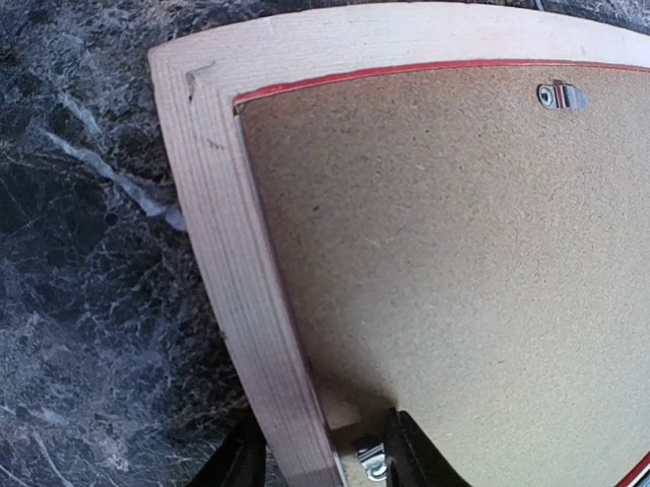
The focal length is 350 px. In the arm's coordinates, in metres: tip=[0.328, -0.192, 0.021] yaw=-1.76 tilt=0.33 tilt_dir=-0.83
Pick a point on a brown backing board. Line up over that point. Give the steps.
Brown backing board: at (459, 223)
Where the gripper would land: (324, 429)
Error right in the image ≈ 0.037 m
Error up in the image ≈ 0.059 m
Image right, in the arm's axes = (cos(yaw), sin(yaw)) = (cos(-1.76), sin(-1.76)) = (-0.188, -0.982)
Image up, in the arm's axes = (-sin(yaw), cos(yaw)) = (0.982, -0.188)
Move = error right * image right + error up * image up = 0.037 * (-0.188, -0.982) + 0.059 * (0.982, -0.188) = (0.051, -0.047) m
Goal = tip + move = (0.328, -0.192) + (0.051, -0.047) = (0.379, -0.239) m
Distance to move = sqrt(0.051^2 + (-0.047)^2) = 0.069 m
Already lined up (within 0.02 m)? 0.069 >= 0.02, so no
